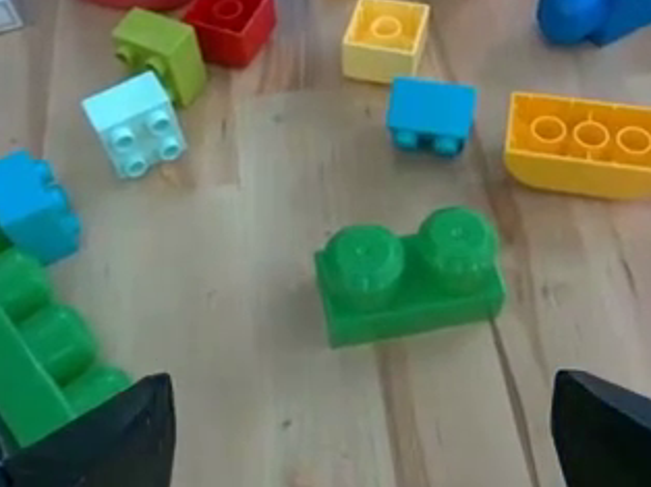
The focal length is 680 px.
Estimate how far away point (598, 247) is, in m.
0.260
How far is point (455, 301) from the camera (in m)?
0.232
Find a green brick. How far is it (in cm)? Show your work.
Pixel: (411, 272)
Edge pixels: (321, 292), (498, 259)
Span in pixels = sqrt((498 - 321)**2 + (292 - 259)**2) = 180 px
True span ~ 6.0 cm
Depth = focal length * true span / span in pixels = 680 * 6.0 / 180 = 22.7 cm
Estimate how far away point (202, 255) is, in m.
0.270
